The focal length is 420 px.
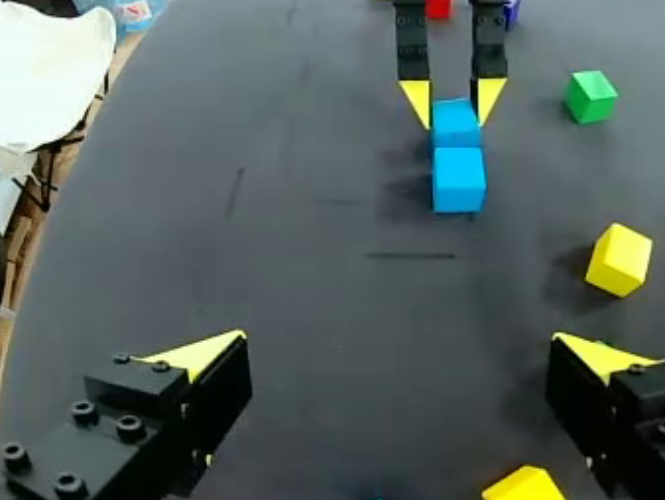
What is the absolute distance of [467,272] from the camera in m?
0.243

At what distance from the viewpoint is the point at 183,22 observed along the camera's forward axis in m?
0.402

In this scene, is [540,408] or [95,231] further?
[95,231]

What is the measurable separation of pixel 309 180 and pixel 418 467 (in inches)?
7.79

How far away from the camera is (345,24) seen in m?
0.359

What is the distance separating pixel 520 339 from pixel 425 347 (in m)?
0.056

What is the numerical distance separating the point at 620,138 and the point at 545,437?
9.32 inches

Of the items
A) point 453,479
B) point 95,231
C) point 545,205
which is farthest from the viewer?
point 95,231

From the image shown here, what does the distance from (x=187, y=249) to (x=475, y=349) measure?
197mm

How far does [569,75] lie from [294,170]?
253 millimetres

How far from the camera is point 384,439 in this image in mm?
211

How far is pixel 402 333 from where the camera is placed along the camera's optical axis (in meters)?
0.234

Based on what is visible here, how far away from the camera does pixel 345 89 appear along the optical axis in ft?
1.050

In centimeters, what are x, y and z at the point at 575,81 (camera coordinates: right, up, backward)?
(18.5, 12.6, -25.9)

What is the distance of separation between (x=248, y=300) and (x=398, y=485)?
14.1cm

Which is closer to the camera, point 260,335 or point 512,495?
point 512,495

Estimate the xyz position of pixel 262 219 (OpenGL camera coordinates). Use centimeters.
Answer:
(-4.8, 2.0, -27.9)

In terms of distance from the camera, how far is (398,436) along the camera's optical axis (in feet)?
0.693

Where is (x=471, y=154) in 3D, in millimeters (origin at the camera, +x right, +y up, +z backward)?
(86, 59, -243)

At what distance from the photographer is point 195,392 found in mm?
84

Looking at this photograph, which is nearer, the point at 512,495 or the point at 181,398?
the point at 181,398

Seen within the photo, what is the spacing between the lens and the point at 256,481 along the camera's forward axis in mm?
209

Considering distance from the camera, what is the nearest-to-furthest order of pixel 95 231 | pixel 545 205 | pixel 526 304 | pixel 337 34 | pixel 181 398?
pixel 181 398
pixel 526 304
pixel 545 205
pixel 95 231
pixel 337 34
